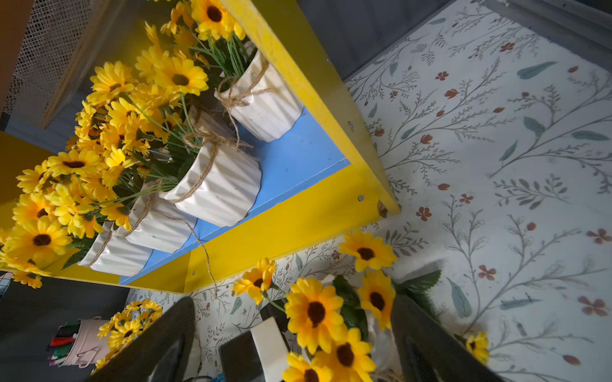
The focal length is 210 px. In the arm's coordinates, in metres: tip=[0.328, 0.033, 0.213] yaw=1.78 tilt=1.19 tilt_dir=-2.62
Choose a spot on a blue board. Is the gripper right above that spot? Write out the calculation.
Blue board: at (300, 158)
Where the gripper would land: (412, 334)
Offset right in the picture ≈ -0.043 m
Offset up in the picture ≈ 0.151 m
Picture right, in the arm's axes = (cos(yaw), sin(yaw)) = (cos(1.78), sin(1.78)) = (-0.208, 0.978)
Picture up, in the arm's axes = (-sin(yaw), cos(yaw)) = (-0.978, -0.208)
Move = offset right × picture right + offset up × picture up = -0.043 × (-0.208, 0.978) + 0.151 × (-0.978, -0.208) = (-0.139, -0.073) m
New position = tip + move = (0.328, 0.033) + (-0.139, -0.073) = (0.189, -0.040) m
Length of the move = √((-0.139)² + (-0.073)²) = 0.157 m
Lined up (within 0.02 m)? 0.157 ≥ 0.02, so no
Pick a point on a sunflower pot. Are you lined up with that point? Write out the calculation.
Sunflower pot: at (271, 112)
Where the gripper would land: (412, 334)
Offset right in the picture ≈ -0.056 m
Offset up in the picture ≈ 0.198 m
Picture right, in the arm's axes = (cos(yaw), sin(yaw)) = (cos(1.78), sin(1.78)) = (-0.208, 0.978)
Picture up, in the arm's axes = (-sin(yaw), cos(yaw)) = (-0.978, -0.208)
Move = offset right × picture right + offset up × picture up = -0.056 × (-0.208, 0.978) + 0.198 × (-0.978, -0.208) = (-0.182, -0.096) m
New position = tip + move = (0.328, 0.033) + (-0.182, -0.096) = (0.146, -0.063) m
Length of the move = √((-0.182)² + (-0.096)²) = 0.206 m
Lined up (within 0.02 m)? 0.206 ≥ 0.02, so no
